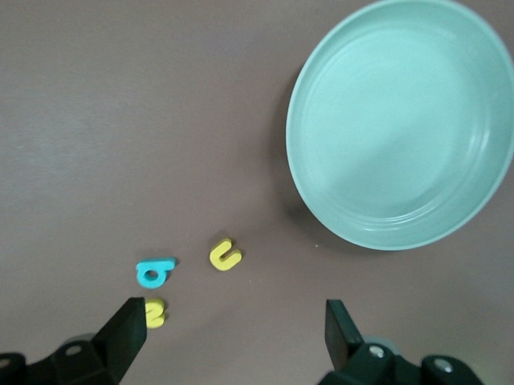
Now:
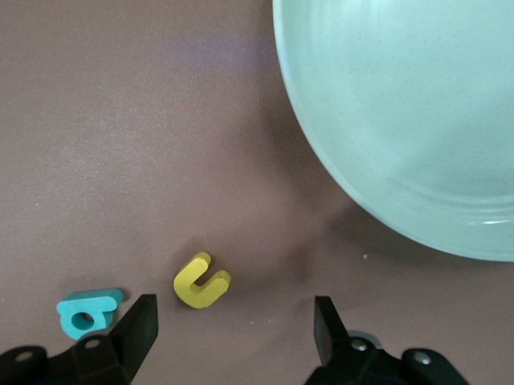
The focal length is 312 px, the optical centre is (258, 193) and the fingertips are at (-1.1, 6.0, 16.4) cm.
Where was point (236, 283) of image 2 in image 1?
[244, 256]
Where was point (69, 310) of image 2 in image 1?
[144, 268]
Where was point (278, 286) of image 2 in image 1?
[267, 260]
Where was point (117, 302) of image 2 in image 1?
[174, 264]
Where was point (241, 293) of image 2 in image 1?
[247, 262]
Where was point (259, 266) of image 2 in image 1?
[258, 247]
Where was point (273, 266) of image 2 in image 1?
[265, 247]
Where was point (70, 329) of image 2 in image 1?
[142, 280]
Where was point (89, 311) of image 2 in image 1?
[156, 269]
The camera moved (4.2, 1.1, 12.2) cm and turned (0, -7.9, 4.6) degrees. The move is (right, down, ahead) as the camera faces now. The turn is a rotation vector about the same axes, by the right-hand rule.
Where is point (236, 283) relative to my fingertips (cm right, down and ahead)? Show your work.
Match in image 1: (244, 256)
Lens distortion: small
Corrected for the turn = (244, 256) rotated by (0, 7.9, -4.6) degrees = (292, 255)
Parallax in x = 292 - 236 = 56 px
Pixels from centre = 292 - 258 = 34 px
Depth = (focal length × move right - pixels from centre × move ahead) / parallax = (312 × 4.2 - 34 × 12.2) / 56 = (1310.4 - 414.8) / 56 = 895.6 / 56 = 16.0 cm
Right of the camera = (x - centre x) × depth / focal length = (236 - 258) × 16.0 / 312 = -1.1 cm
Down from the camera = (y - centre y) × depth / focal length = (283 - 193) × 16.0 / 312 = 4.6 cm
Offset = (right, down, depth) - fingertips = (-1.1, 4.6, 16.0) - (-1.1, 6.0, 16.4) = (0.0, -1.4, -0.4) cm
If I closed now, would that point be between the fingertips? maybe
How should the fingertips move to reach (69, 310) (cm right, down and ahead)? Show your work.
Match in image 1: (144, 268)
Lens distortion: small
Corrected for the turn = (144, 268) rotated by (0, 7.9, -4.6) degrees = (197, 272)
Parallax in x = 197 - 69 = 128 px
Pixels from centre = 197 - 258 = -61 px
Depth = (focal length × move right - pixels from centre × move ahead) / parallax = (312 × 4.2 - (-61) × 12.2) / 128 = (1310.4 - (-744.2)) / 128 = 2054.6 / 128 = 16.1 cm
Right of the camera = (x - centre x) × depth / focal length = (69 - 258) × 16.1 / 312 = -9.8 cm
Down from the camera = (y - centre y) × depth / focal length = (310 - 193) × 16.1 / 312 = 6.0 cm
Offset = (right, down, depth) - fingertips = (-9.8, 6.0, 16.1) - (-1.1, 6.0, 16.4) = (-8.7, 0.0, -0.3) cm
If I closed now, would that point be between the fingertips? no
